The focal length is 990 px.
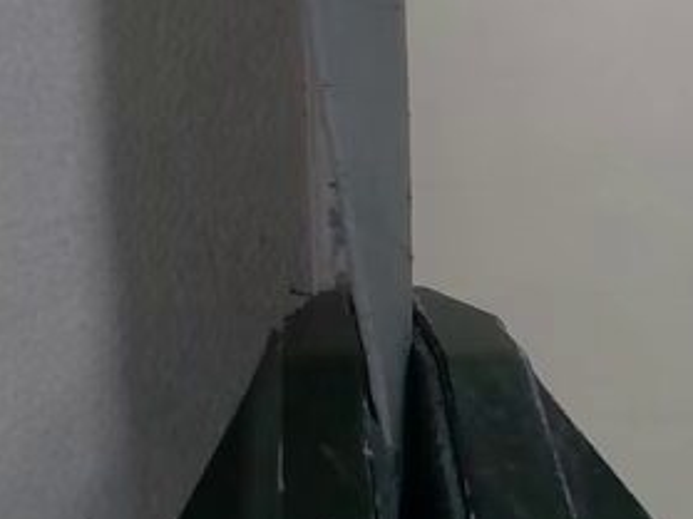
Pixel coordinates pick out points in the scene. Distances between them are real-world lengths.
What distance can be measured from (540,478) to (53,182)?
0.200ft

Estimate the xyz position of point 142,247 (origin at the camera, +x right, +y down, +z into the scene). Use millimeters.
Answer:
(-22, -1, 104)

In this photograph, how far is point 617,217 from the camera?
0.117m

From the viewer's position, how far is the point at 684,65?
0.392 feet

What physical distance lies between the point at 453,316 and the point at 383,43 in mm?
23

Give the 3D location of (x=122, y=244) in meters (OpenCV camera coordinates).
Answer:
(-0.024, -0.002, 0.104)

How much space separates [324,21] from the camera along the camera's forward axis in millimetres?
82

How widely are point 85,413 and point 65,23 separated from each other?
0.042 meters

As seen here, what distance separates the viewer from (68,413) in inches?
3.95

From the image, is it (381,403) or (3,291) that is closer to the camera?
(381,403)

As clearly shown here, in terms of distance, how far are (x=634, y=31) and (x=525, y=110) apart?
0.056 feet

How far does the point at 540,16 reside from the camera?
4.56 inches

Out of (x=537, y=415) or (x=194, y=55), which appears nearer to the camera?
(x=537, y=415)

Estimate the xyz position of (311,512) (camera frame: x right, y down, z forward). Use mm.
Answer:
(-2, 17, 65)

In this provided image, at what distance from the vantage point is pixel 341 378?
0.074 meters

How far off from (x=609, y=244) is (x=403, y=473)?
52 millimetres

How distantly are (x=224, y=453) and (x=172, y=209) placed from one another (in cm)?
4.2

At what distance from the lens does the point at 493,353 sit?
0.248 feet

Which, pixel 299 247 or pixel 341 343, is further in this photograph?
pixel 299 247

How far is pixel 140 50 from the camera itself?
10.6 centimetres

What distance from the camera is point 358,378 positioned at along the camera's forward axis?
0.074 m
